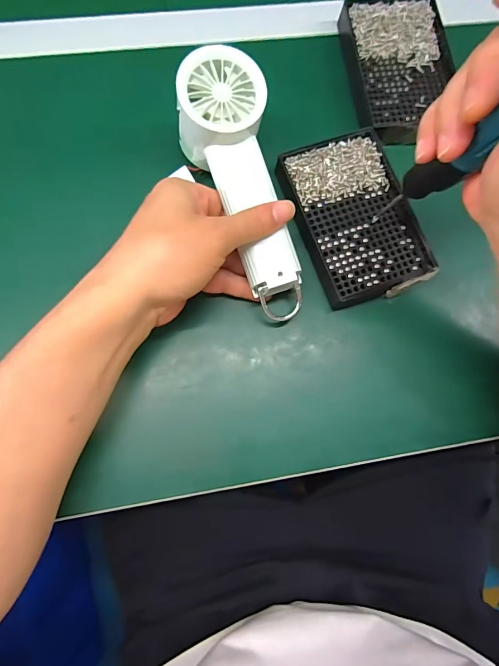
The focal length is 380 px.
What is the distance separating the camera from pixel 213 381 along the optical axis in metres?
0.30

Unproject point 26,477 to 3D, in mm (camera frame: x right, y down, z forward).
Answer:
(-128, 83, 217)

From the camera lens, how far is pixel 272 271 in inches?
10.90

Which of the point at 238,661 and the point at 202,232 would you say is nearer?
the point at 202,232

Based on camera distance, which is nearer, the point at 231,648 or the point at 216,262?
the point at 216,262

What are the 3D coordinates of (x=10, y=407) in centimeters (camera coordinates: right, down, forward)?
(-13.3, 4.2, 21.2)

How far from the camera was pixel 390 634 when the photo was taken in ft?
1.02

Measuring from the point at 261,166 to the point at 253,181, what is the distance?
0.051ft

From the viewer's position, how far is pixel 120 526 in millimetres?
431

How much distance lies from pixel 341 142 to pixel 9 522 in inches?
14.16

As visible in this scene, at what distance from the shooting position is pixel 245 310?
0.31 meters

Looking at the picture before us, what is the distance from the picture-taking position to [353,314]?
0.32 metres

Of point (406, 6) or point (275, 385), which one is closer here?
point (275, 385)

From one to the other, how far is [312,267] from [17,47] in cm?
35.6

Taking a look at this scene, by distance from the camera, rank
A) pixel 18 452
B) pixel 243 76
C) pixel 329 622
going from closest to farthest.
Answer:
pixel 18 452 < pixel 243 76 < pixel 329 622

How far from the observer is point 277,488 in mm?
446

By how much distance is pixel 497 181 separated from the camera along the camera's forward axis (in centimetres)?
18.3

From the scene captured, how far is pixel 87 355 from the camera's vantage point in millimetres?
219

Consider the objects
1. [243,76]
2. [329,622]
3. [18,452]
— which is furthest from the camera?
[329,622]

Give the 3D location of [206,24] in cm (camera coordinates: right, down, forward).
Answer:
(-4.6, -32.7, 40.4)

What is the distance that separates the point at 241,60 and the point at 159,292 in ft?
0.59

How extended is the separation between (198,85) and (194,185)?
2.85 inches

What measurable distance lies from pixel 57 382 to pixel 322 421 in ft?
0.64
